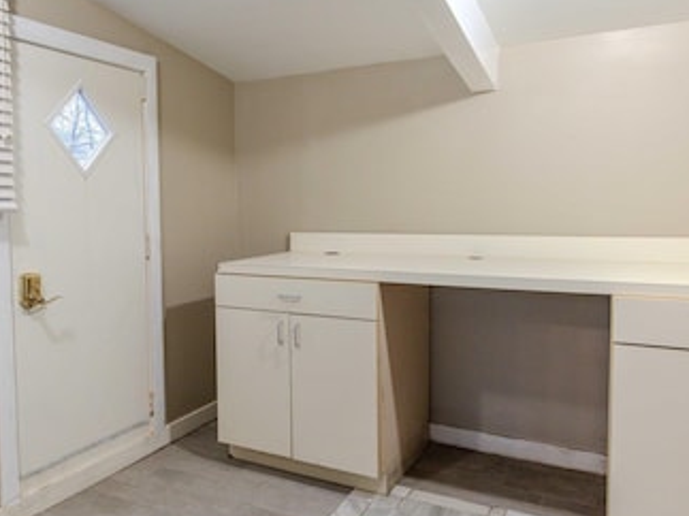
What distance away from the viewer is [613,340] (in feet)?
7.01

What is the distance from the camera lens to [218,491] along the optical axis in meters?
2.51

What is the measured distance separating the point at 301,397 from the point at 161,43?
1829 mm

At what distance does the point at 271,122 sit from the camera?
3367 millimetres

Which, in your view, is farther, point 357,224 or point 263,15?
point 357,224

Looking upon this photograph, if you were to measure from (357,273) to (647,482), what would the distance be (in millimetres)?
1145

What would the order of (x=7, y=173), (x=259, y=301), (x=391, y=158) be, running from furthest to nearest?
(x=391, y=158) > (x=259, y=301) > (x=7, y=173)

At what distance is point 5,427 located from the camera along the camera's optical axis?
2.10m

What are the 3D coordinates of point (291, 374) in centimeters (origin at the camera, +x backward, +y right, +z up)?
(-258, -25, -50)

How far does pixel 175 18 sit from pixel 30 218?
1139mm

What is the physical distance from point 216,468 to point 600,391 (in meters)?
1.74

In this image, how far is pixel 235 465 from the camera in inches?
109

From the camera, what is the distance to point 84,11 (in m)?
2.36

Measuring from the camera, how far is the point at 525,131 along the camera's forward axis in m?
2.87

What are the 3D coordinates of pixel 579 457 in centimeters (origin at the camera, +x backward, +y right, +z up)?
(-292, 100, -88)

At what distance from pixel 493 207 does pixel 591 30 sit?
829mm

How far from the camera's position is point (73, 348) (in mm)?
2406

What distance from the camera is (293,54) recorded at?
302 centimetres

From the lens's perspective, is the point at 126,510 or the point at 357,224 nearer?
the point at 126,510

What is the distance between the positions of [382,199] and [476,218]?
0.47 meters

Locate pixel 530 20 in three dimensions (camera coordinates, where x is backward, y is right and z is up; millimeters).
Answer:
(-2629, 734, 987)

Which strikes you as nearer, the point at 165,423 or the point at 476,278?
the point at 476,278

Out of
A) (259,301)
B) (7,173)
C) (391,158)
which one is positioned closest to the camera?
(7,173)
